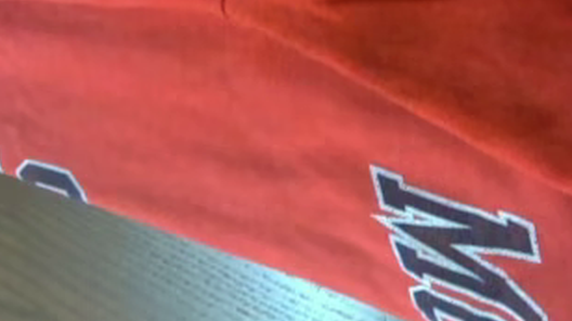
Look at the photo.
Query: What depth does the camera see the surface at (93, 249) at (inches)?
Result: I'd estimate 9.3 in.
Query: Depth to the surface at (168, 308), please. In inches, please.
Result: 9.2 in from the camera.
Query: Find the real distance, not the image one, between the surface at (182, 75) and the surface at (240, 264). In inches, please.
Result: Just about 2.9 in.
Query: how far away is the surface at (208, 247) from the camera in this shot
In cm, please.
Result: Close to 21.7 cm.
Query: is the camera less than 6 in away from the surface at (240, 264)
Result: no
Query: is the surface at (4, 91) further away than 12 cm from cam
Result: yes
